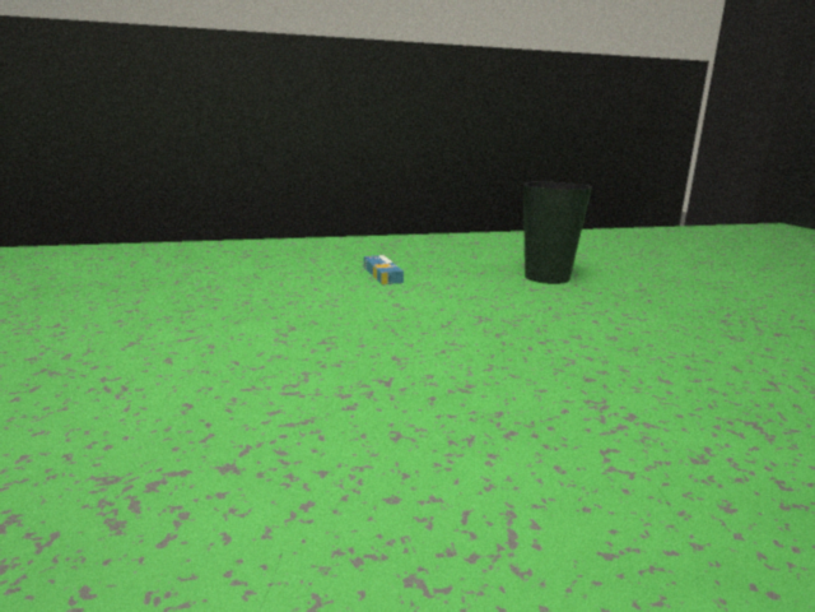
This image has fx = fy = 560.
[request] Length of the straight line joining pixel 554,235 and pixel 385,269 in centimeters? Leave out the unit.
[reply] 18.9
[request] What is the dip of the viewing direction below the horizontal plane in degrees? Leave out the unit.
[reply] 18
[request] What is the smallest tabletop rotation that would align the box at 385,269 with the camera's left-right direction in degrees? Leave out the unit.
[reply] 71
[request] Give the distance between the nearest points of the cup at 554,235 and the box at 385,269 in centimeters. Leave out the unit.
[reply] 14.5
